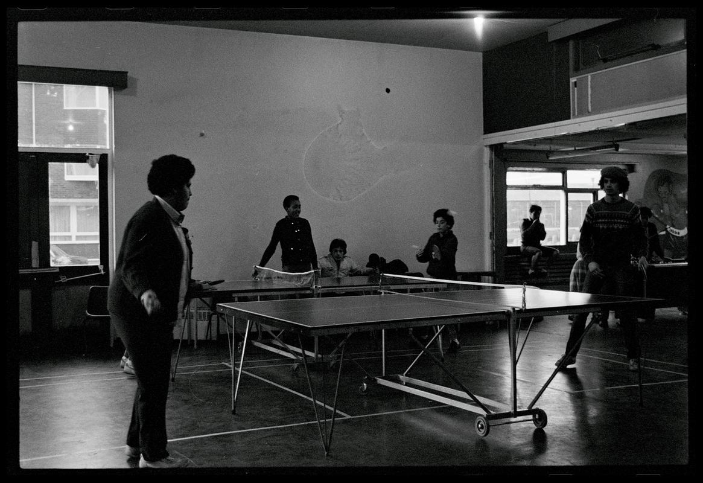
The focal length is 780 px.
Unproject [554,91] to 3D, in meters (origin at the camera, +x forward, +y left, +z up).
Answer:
(9.34, -2.43, 1.80)

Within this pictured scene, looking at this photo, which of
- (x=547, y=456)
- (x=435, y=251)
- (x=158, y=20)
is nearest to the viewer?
(x=158, y=20)

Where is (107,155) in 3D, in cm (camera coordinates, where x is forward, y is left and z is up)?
(864, 270, 95)

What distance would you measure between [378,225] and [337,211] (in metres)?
0.61

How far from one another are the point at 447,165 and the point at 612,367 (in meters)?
4.26

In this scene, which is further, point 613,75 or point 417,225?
point 417,225

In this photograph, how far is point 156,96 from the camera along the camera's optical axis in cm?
874

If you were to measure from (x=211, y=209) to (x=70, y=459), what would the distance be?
505cm

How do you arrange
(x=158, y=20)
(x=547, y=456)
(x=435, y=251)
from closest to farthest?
(x=158, y=20) < (x=547, y=456) < (x=435, y=251)

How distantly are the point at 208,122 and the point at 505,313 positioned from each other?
18.1ft

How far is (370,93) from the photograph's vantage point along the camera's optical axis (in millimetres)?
9852

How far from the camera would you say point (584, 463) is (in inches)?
158

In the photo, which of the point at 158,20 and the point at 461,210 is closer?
the point at 158,20

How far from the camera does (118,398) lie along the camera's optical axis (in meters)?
5.75

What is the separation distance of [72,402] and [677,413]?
419 cm

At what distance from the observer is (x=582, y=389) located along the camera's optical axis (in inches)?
231

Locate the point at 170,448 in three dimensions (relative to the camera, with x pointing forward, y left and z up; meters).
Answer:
(4.36, 1.01, -1.16)

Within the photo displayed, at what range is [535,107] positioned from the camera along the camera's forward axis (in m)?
9.64

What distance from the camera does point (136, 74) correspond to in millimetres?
8648

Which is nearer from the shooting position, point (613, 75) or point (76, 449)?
point (76, 449)

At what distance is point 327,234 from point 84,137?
3.05 m

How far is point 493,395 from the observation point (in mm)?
5727

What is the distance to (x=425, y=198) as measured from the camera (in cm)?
1024
